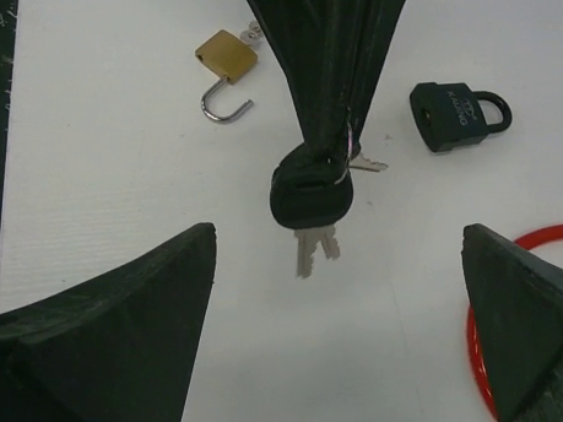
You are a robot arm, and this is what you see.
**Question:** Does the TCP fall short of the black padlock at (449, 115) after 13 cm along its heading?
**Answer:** Yes

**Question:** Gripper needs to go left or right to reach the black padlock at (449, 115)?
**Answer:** Right

